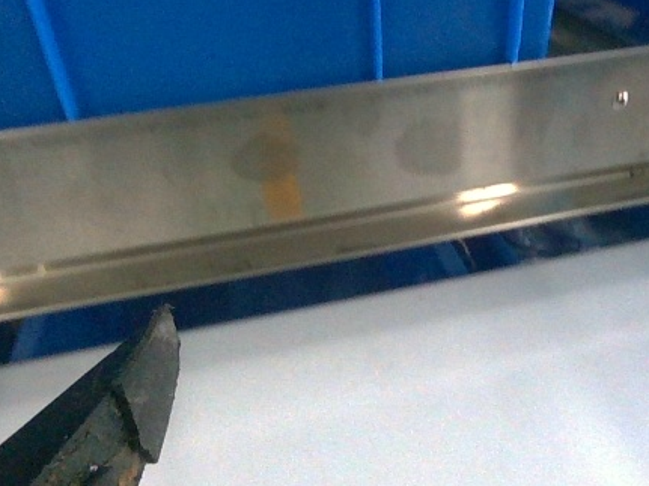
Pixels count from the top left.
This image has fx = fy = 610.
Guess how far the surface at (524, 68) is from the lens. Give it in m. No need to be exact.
Approx. 0.28 meters
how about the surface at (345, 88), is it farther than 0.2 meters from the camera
Yes
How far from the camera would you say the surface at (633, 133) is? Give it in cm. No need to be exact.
Approx. 32 centimeters
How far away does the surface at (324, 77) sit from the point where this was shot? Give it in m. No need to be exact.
Approx. 0.27 meters
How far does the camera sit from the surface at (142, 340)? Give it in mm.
Approx. 91 millimeters
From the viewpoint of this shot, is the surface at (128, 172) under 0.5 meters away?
Yes
